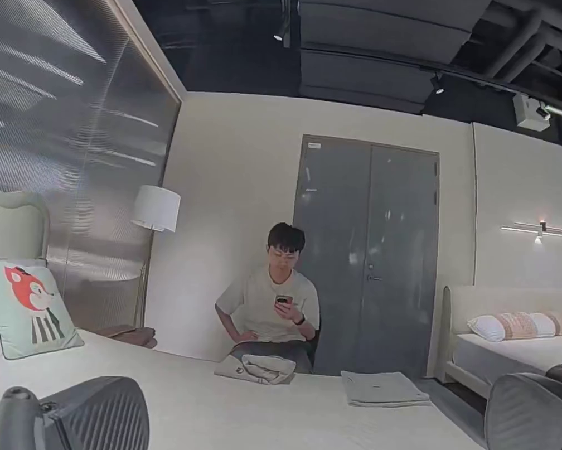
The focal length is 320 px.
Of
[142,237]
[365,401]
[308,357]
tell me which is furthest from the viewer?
[142,237]

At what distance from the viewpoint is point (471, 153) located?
2.992 metres

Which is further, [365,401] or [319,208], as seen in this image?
[319,208]

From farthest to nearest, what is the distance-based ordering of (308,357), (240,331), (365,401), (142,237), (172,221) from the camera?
(142,237) > (172,221) > (240,331) > (308,357) > (365,401)

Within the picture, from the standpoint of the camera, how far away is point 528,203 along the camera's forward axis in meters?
2.833

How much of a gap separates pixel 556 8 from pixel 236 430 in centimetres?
405.1

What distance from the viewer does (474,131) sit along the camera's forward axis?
3.012 m

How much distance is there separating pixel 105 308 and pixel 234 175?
67.51 inches

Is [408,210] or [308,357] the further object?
[408,210]

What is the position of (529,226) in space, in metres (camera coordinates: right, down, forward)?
(2.731, 0.011, 2.778)

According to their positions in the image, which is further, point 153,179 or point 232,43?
point 232,43

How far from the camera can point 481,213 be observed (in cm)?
286.5

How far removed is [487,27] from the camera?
98.43 inches

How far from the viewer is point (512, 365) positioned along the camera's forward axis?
1546 millimetres

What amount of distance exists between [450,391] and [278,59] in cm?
386.2

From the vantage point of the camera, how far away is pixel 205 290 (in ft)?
9.605

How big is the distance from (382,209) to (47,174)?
2773 millimetres

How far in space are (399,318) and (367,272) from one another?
1.810ft

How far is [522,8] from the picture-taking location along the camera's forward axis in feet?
6.355

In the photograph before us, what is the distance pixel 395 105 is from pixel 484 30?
1419 mm

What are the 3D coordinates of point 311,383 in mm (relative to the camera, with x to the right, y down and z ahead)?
(110, 626, 1149)

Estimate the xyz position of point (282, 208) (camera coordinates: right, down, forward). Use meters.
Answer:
(0.017, -0.154, 3.025)

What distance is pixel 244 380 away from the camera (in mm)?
1120
